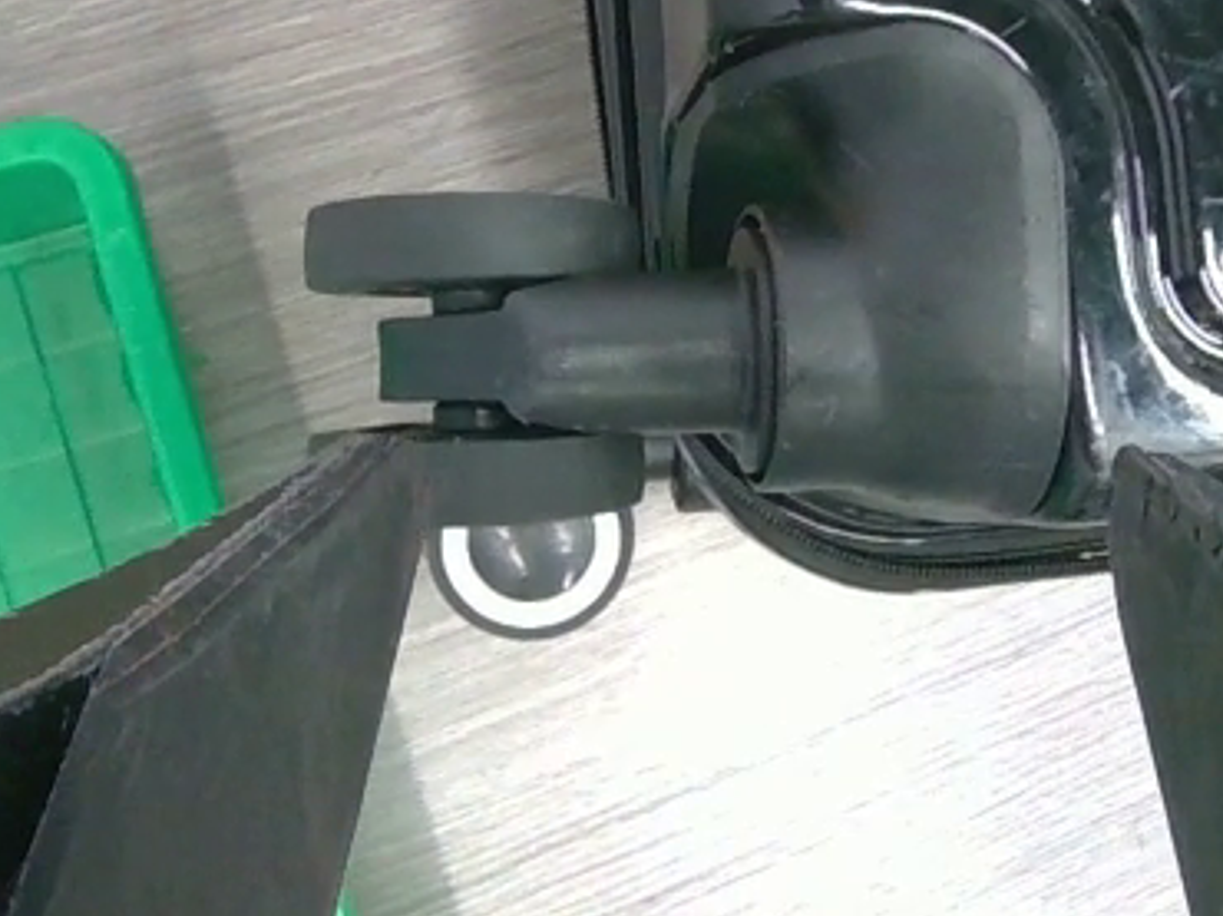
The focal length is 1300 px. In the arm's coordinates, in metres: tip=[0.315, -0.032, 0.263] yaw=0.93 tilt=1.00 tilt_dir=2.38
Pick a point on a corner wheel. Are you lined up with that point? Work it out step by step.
Corner wheel: pixel (474, 239)
Where the gripper would land if lowered straight down: (621, 463)
Gap right in the picture ≈ -0.035 m
Gap up in the picture ≈ 0.033 m
Picture right, in the arm's axes = (cos(yaw), sin(yaw)) = (cos(0.93), sin(0.93)) = (0.598, 0.802)
Picture up, in the arm's axes = (-sin(yaw), cos(yaw)) = (-0.802, 0.598)
Move = gap right × picture right + gap up × picture up = -0.035 × (0.598, 0.802) + 0.033 × (-0.802, 0.598) = (-0.047, -0.008) m
New position = tip + move = (0.315, -0.032) + (-0.047, -0.008) = (0.268, -0.040) m
Length of the move = √((-0.047)² + (-0.008)²) = 0.048 m
Lined up (within 0.02 m)? 0.048 ≥ 0.02, so no
